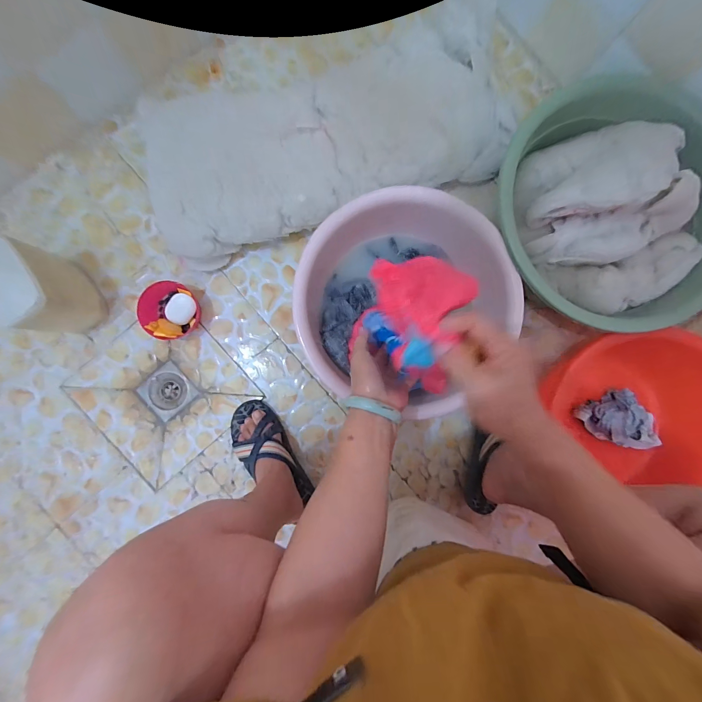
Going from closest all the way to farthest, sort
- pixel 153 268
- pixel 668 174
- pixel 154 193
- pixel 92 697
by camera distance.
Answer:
pixel 92 697
pixel 668 174
pixel 154 193
pixel 153 268

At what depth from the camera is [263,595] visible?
0.25 m

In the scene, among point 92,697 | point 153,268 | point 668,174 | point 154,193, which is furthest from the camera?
point 153,268

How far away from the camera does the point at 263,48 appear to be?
67.4 centimetres

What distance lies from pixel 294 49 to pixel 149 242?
1.689 feet

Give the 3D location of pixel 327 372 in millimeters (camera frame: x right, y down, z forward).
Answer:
(-42, 38, 554)

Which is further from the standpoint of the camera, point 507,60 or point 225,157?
point 507,60

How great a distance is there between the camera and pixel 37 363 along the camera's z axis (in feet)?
2.11

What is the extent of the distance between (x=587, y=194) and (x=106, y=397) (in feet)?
3.24

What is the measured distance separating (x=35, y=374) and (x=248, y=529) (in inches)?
24.97

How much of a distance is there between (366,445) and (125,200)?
72.2 cm

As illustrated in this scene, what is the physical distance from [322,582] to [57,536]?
27.99 inches

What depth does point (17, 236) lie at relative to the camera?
2.064 feet

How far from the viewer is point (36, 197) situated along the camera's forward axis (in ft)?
2.11

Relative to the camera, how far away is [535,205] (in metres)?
0.58

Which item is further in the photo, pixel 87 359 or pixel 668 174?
pixel 87 359

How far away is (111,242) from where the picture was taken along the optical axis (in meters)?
0.67

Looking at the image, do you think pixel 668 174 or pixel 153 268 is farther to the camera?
pixel 153 268

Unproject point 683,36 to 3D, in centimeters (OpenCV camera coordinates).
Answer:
(54.8, -52.0, 52.2)

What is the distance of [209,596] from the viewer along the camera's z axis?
0.725ft

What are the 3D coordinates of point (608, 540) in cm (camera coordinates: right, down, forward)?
(21.9, 16.1, 26.9)

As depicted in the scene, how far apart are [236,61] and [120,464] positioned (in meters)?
0.89

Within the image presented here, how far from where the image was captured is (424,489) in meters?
0.69
